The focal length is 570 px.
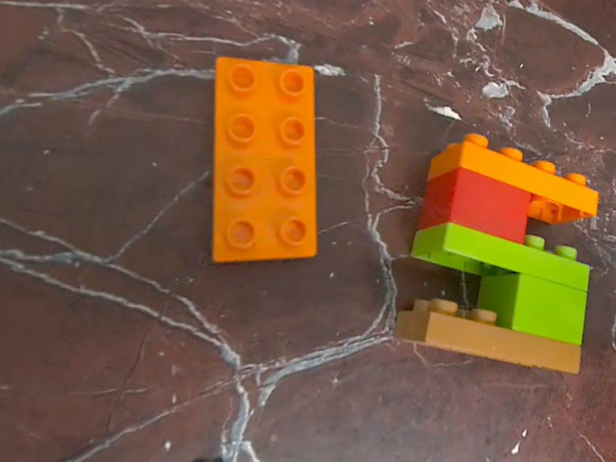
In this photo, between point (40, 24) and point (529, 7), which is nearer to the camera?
point (40, 24)

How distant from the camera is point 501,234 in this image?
19.9cm

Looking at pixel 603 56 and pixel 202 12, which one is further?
pixel 603 56

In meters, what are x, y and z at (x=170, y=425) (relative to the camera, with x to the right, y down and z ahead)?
(-0.037, 0.054, 0.205)

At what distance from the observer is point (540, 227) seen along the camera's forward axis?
0.237 meters

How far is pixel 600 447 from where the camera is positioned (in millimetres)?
233

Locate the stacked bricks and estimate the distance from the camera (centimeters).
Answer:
[501,251], 19.8 centimeters

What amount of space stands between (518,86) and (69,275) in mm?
178

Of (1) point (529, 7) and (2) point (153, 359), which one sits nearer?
(2) point (153, 359)

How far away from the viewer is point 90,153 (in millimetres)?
207

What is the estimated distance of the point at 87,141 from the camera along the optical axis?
0.680 feet

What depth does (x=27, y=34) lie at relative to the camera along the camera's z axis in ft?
0.676

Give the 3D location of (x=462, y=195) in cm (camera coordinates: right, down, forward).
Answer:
(5.4, -1.1, 19.8)

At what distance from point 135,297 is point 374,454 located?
0.093 meters

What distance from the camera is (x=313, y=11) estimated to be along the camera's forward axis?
0.741 feet

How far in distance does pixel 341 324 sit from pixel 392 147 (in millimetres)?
66

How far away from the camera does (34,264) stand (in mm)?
202

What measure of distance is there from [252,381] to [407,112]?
107 mm
